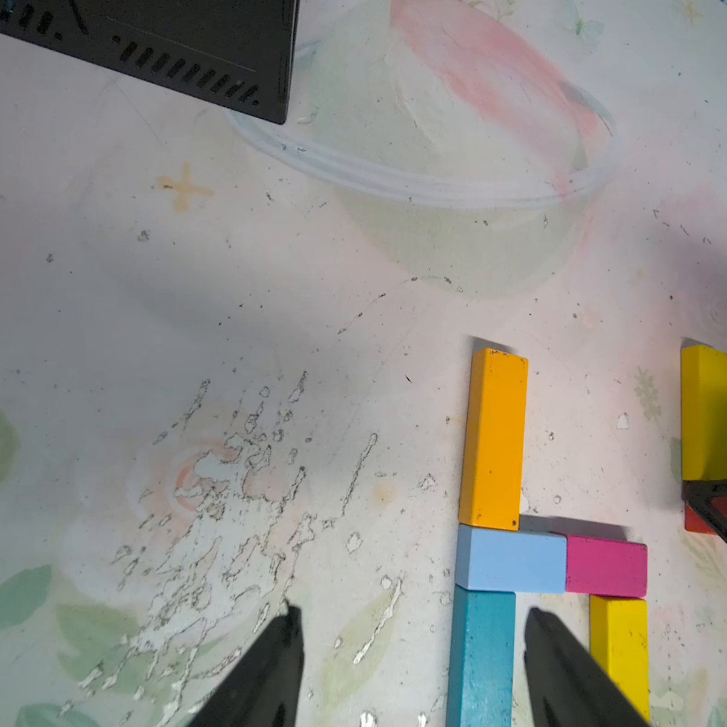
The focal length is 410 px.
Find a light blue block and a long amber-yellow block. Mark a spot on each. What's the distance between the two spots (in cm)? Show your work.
Light blue block: pixel (512, 561), depth ~ 21.2 cm
Long amber-yellow block: pixel (492, 458), depth ~ 21.6 cm
Offset across the image ~ 5.1 cm
Depth offset = 21.6 - 21.2 = 0.4 cm
Total distance = sqrt(offset across the image**2 + depth offset**2) = sqrt(5.1**2 + 0.4**2) = 5.1 cm
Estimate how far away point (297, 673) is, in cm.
8.8
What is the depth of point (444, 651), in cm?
20.9
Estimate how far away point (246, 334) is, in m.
0.197
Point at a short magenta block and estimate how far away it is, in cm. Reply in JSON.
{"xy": [605, 564], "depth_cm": 23.2}
